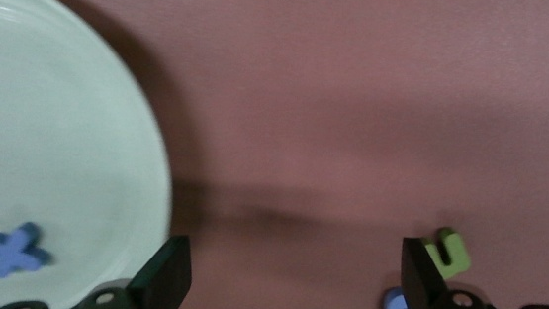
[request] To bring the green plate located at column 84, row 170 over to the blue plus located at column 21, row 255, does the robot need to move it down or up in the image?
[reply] down
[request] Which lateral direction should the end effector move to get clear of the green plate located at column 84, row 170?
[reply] right
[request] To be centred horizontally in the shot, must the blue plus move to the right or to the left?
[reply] right
